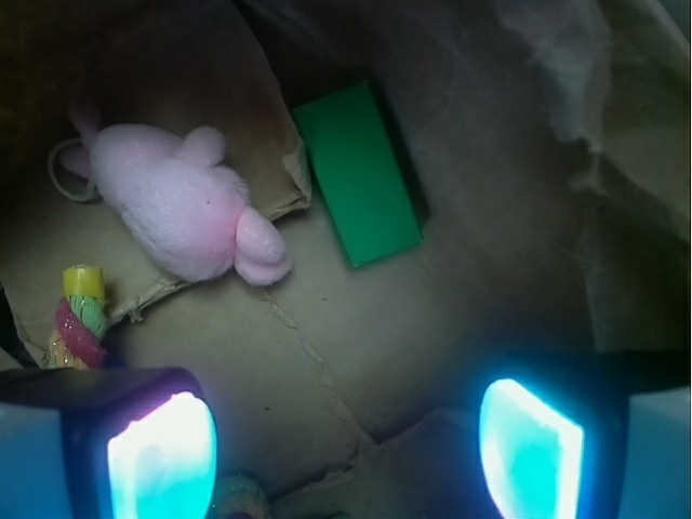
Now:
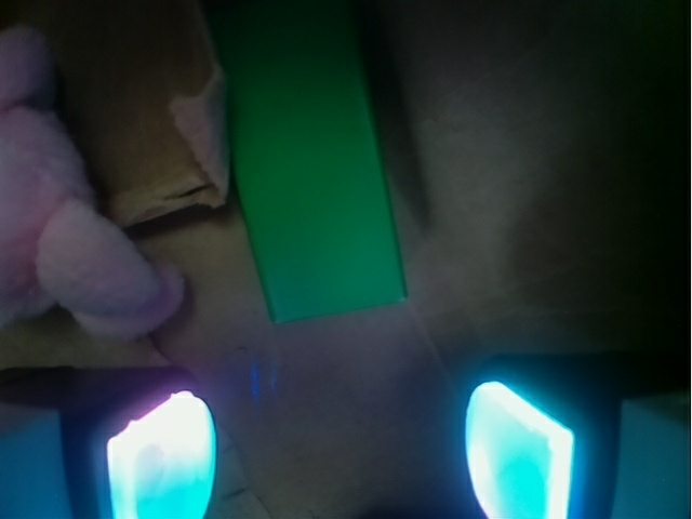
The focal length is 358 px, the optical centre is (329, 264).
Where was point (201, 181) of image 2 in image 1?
[297, 196]
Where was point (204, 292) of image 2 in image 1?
[300, 264]
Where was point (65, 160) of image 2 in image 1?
[244, 188]
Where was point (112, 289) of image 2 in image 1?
[269, 247]
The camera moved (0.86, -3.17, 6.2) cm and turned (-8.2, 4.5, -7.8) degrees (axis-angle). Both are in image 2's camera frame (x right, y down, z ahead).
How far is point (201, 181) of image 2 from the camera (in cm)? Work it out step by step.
In image 1: (297, 196)
Lens distortion: small
With the camera's turn undone = (297, 196) rotated by (8.2, -4.5, 7.8) degrees = (280, 134)
Disparity in x = 280 - 201 = 79 px
Pixels from centre = 280 - 329 = -49 px
Depth = (focal length * move right - pixels from centre * move ahead) / disparity = (358 * 0.86 - (-49) * 6.2) / 79 = (307.88 - (-303.8)) / 79 = 611.68 / 79 = 7.7 cm
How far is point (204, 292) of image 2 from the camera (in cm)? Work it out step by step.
In image 1: (300, 264)
Lens distortion: small
With the camera's turn undone = (300, 264) rotated by (8.2, -4.5, 7.8) degrees = (275, 206)
Disparity in y = 206 - 292 = -86 px
Pixels from centre = 206 - 264 = -58 px
Depth = (focal length * move down - pixels from centre * move ahead) / disparity = (358 * (-3.17) - (-58) * 6.2) / (-86) = (-1134.86 - (-359.6)) / (-86) = -775.26 / (-86) = 9.0 cm
